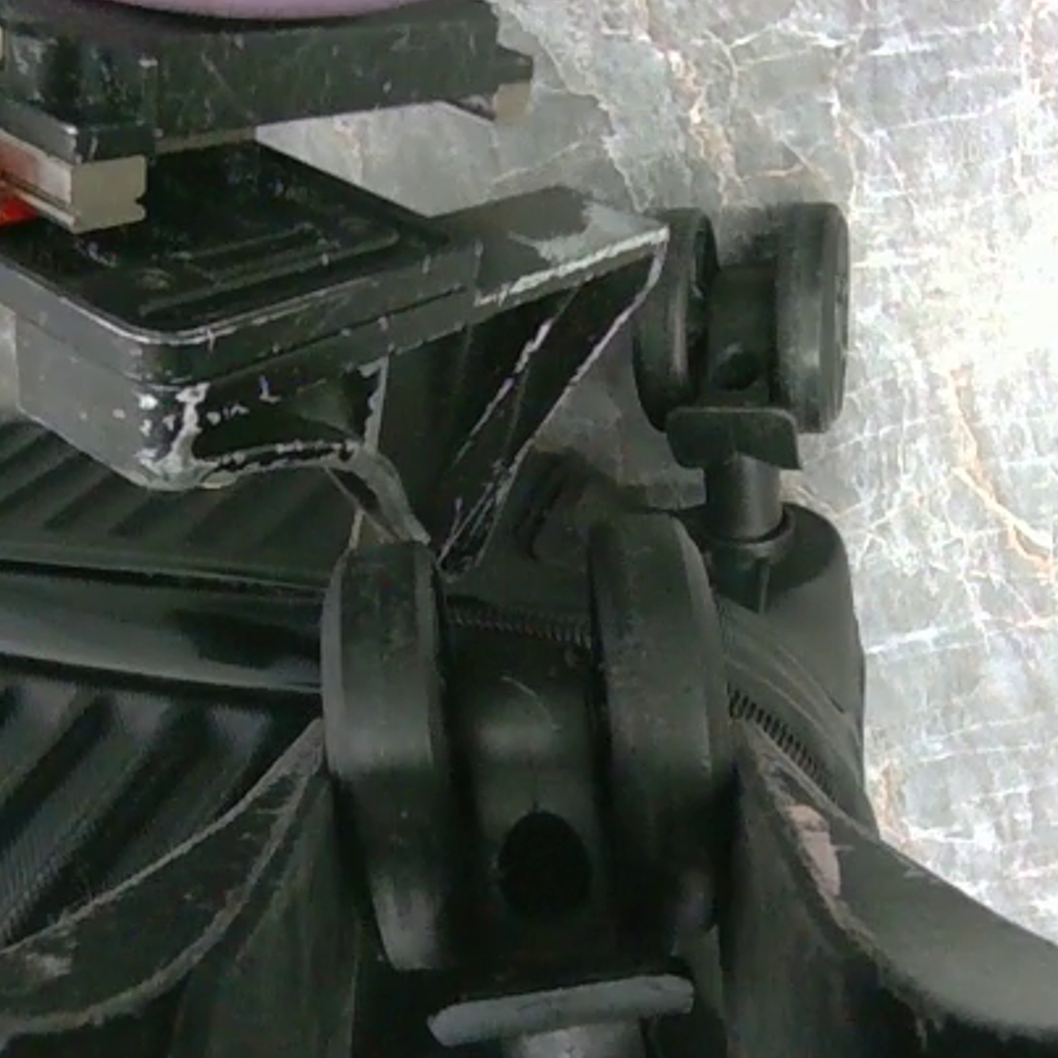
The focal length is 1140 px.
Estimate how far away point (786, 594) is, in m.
0.254
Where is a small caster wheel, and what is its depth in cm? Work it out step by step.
Position in the image: (668, 326)
Opposite edges: (657, 426), (691, 210)
Apparent span = sqrt((691 - 657)**2 + (426 - 210)**2) = 219 px
Real span ~ 4.6 cm
Depth = focal length * real span / apparent span = 1140 * 4.6 / 219 = 23.9 cm
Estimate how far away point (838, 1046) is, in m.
0.079
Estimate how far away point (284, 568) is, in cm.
22.9
